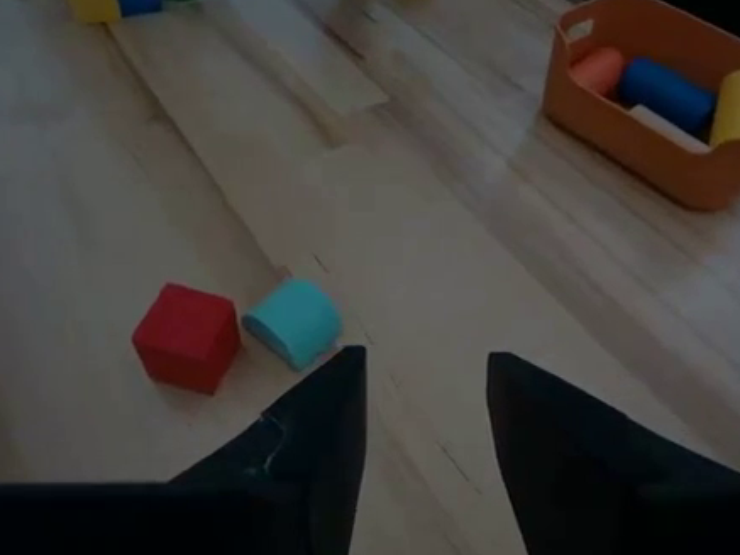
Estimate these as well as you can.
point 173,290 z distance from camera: 0.225 m.
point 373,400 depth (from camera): 0.236 m.
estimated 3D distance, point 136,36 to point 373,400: 0.327 m.
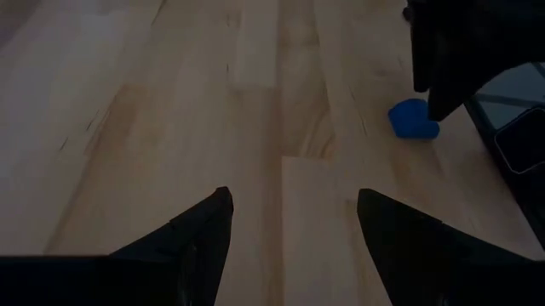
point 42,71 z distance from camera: 0.232 m.
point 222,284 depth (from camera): 0.159 m.
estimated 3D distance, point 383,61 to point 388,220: 0.272 m.
